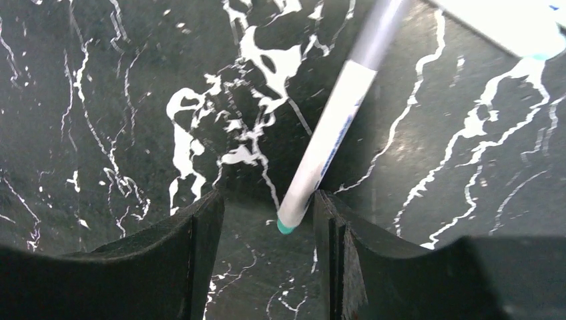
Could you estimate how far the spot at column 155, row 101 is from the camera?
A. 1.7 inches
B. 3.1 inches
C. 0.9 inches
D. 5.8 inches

D

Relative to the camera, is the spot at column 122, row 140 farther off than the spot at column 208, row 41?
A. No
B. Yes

B

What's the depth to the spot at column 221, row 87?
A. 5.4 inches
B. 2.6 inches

A

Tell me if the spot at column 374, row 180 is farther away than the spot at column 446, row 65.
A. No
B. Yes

B

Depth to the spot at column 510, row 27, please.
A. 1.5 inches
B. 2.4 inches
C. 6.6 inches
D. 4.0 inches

D

